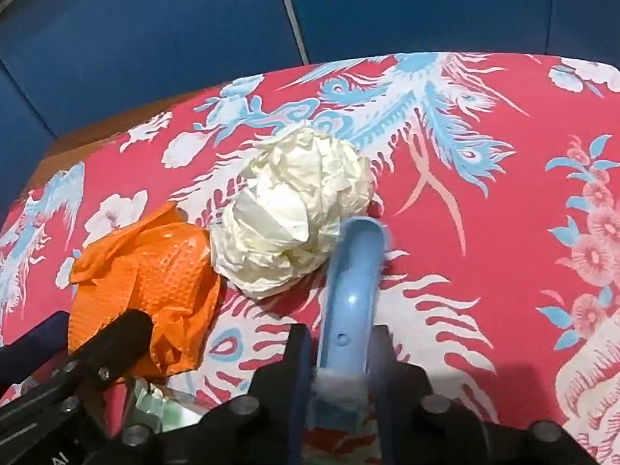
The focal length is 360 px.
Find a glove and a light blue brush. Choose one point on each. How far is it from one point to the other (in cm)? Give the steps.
Glove: at (147, 277), depth ~ 13.4 cm
Light blue brush: at (352, 288), depth ~ 13.2 cm
Difference across the image ~ 8.4 cm
Depth difference = 13.4 - 13.2 = 0.2 cm
Distance = sqrt(difference across the image**2 + depth difference**2) = sqrt(8.4**2 + 0.2**2) = 8.4 cm
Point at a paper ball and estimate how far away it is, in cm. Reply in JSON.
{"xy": [293, 212], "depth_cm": 11.7}
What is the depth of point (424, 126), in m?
0.187
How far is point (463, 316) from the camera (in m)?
0.128
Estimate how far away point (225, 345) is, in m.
0.142
